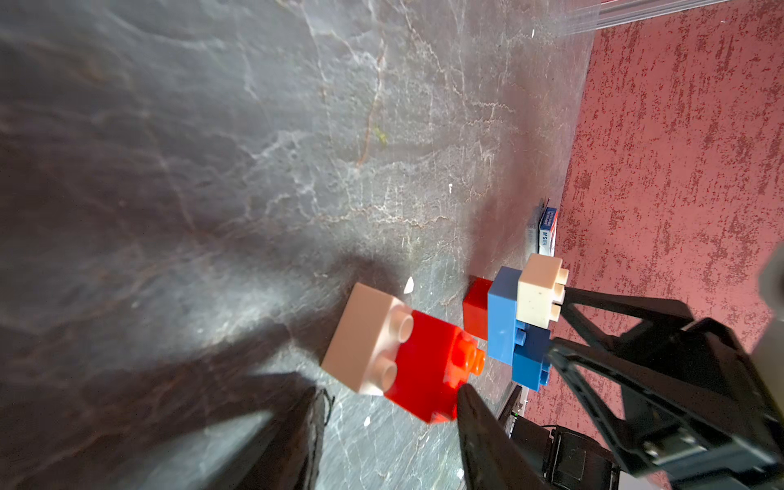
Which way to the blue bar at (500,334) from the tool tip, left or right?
right
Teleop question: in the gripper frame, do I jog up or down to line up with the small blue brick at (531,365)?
down
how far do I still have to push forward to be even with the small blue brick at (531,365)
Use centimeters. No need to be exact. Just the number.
8
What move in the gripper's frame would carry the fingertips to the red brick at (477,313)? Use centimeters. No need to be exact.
right: 7; down: 5; forward: 10
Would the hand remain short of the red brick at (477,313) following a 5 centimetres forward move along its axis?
yes
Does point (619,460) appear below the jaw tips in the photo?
yes
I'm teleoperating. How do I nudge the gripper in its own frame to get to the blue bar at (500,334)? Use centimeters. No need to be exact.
right: 8; down: 6; forward: 9
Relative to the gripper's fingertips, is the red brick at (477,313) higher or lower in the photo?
higher
